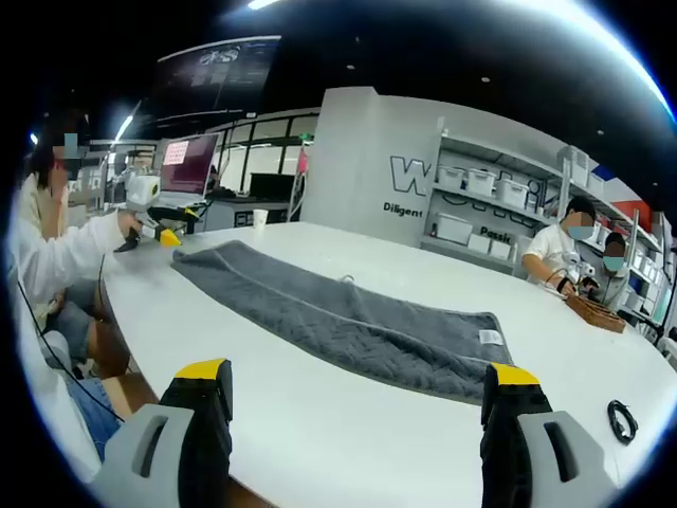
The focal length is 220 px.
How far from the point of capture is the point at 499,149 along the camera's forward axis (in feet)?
5.63

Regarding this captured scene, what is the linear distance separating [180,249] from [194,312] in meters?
0.38

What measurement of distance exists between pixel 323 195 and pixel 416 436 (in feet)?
10.09

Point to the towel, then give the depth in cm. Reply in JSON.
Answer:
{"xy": [339, 318], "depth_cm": 35.3}

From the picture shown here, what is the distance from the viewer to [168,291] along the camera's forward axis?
313mm

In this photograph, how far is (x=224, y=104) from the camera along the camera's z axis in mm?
512

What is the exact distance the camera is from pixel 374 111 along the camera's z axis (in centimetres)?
256.0

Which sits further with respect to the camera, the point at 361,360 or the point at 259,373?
the point at 361,360

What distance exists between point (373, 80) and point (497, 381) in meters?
3.32

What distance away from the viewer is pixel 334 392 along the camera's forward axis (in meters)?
0.22

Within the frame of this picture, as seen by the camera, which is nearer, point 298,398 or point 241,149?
point 298,398

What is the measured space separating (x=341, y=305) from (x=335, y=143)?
115.26 inches

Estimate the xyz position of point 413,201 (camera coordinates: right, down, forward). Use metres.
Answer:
(0.797, -0.808, 2.723)

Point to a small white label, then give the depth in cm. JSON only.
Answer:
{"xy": [489, 336], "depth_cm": 34.2}

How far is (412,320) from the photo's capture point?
386 millimetres

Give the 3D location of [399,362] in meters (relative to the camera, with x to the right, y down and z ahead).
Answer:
(0.063, 0.127, 0.267)

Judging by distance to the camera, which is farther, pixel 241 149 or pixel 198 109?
pixel 241 149

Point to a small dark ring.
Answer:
[622, 420]

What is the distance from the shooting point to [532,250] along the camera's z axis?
103.5cm

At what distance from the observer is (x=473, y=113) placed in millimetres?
2132
